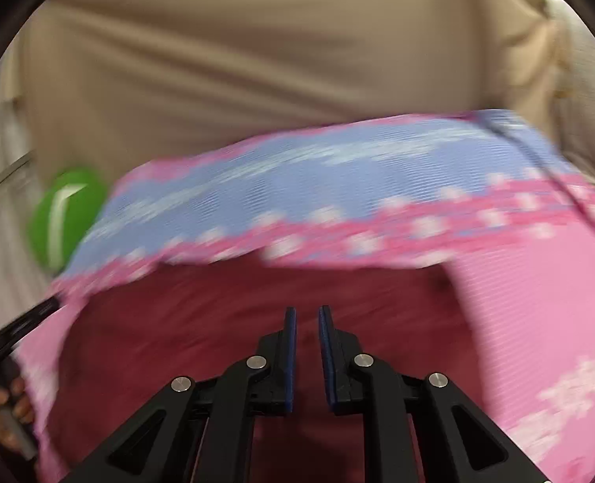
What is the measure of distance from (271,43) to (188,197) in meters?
0.345

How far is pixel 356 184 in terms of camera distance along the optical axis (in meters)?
0.343

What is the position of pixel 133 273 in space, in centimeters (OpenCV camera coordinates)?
(-29.4, 5.3, 36.9)

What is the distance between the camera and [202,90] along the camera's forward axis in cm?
42.0

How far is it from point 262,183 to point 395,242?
23.9 cm

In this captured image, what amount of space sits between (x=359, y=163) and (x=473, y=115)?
0.304 m

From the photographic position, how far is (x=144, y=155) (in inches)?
21.24

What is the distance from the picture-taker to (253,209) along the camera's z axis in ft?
1.235

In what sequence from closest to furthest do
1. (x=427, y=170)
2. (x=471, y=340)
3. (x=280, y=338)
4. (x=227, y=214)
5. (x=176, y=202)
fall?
(x=280, y=338) → (x=471, y=340) → (x=427, y=170) → (x=227, y=214) → (x=176, y=202)

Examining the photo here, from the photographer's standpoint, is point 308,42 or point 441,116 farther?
point 441,116

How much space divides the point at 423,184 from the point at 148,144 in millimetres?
623

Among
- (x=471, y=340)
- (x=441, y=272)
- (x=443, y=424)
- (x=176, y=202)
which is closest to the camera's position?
(x=443, y=424)

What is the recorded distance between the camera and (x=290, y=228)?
328 mm

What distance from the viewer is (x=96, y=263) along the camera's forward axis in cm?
43.2

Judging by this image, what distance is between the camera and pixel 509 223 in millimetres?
222

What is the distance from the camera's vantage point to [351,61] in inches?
14.18

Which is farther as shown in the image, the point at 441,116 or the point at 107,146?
the point at 107,146

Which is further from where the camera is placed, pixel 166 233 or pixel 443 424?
pixel 166 233

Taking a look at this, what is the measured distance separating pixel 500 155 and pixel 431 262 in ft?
0.838

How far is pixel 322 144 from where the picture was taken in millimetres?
428

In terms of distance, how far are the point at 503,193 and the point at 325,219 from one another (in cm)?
26.0

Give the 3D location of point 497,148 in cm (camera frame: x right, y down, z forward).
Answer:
(33.2, -16.3, 29.0)

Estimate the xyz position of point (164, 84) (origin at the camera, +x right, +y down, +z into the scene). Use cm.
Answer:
(-29.0, -34.5, 39.7)
